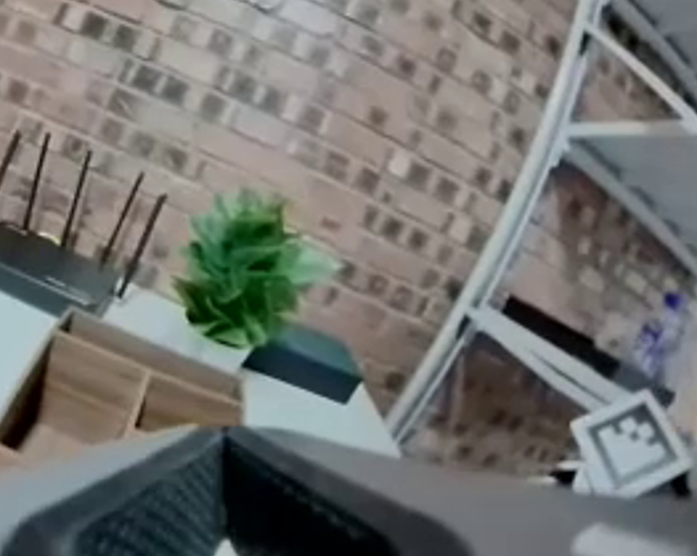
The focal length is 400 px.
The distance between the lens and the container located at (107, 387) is 310 millimeters.
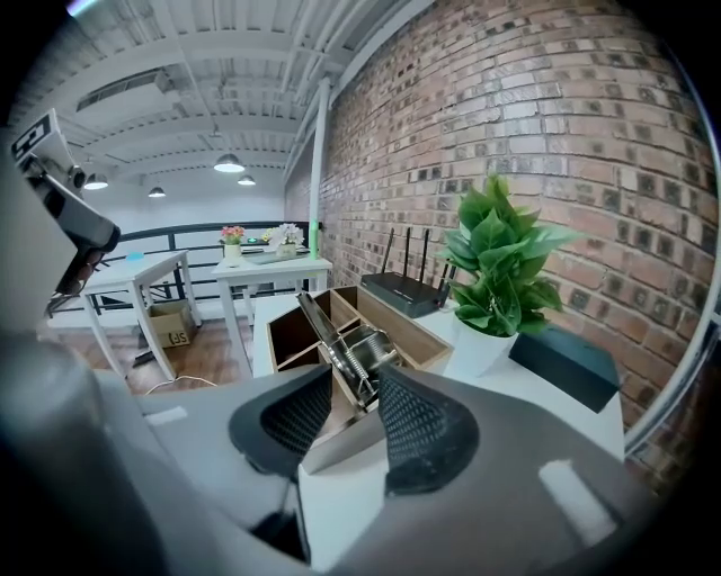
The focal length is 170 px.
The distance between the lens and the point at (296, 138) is 2256 millimeters.
